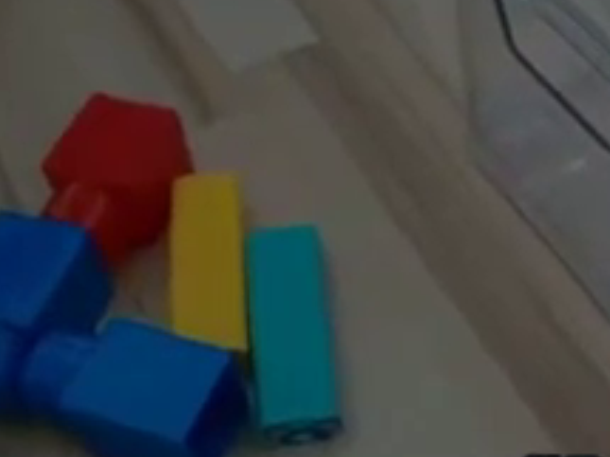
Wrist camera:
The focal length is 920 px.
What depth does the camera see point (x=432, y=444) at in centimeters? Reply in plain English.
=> The estimated depth of point (x=432, y=444) from the camera is 27.2 cm.
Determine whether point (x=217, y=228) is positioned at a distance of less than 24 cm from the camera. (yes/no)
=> No.
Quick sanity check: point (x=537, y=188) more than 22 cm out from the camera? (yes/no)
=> Yes.
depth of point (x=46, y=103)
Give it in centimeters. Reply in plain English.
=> Relative to the camera, point (x=46, y=103) sits at a depth of 38.9 cm.
